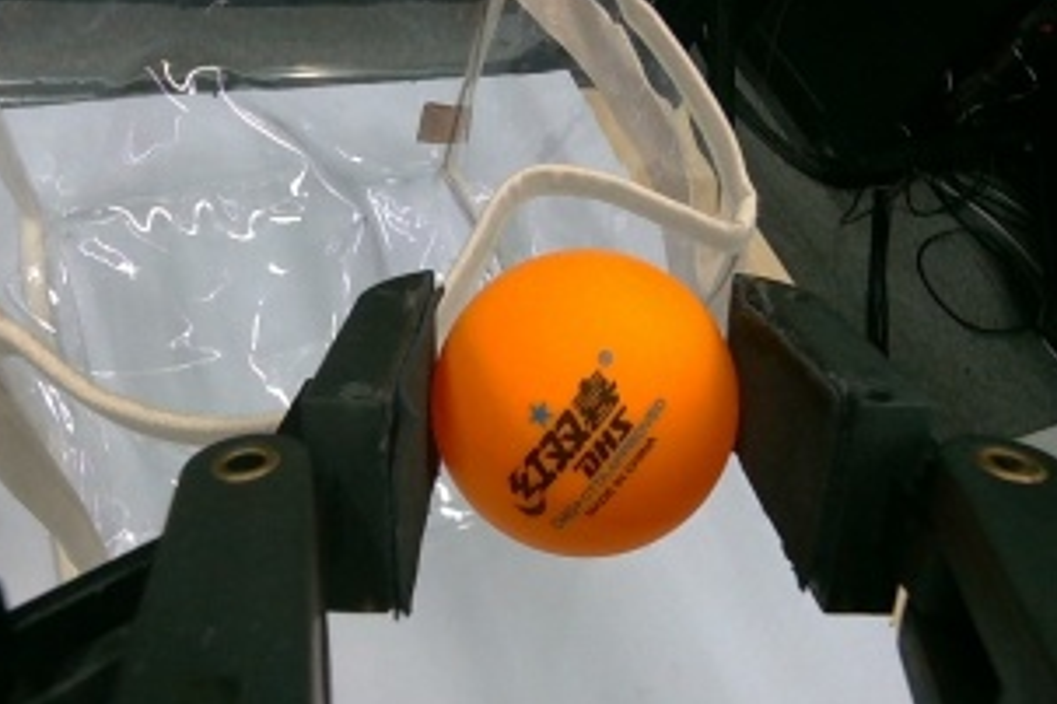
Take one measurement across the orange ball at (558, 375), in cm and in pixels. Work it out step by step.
Real size ≈ 3.7 cm
Edges: (478, 295), (693, 510)
Size in the image = √((693 - 478)² + (510 - 295)²) = 304 px
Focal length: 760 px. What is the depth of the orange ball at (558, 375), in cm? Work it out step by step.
Depth = focal length × real size / size in the image = 760 × 3.7 / 304 = 9.2 cm
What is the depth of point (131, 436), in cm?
32.7
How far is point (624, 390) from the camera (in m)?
0.086
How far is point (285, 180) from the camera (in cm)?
41.1
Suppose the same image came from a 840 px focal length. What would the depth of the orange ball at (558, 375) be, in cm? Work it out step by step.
Depth = focal length × real size / size in the image = 840 × 3.7 / 304 = 10.2 cm
